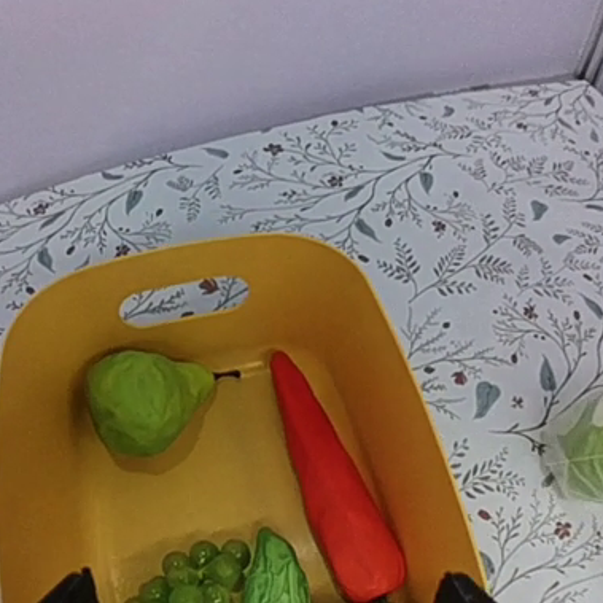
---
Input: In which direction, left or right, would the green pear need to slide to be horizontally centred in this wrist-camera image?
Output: right
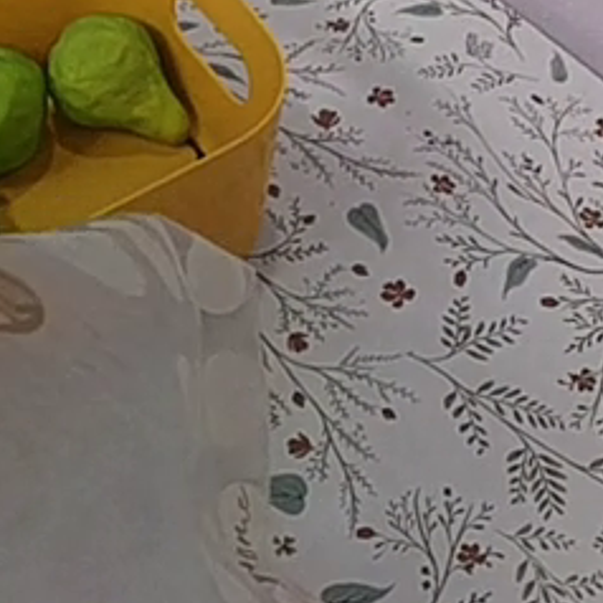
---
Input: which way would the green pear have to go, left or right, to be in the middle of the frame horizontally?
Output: right
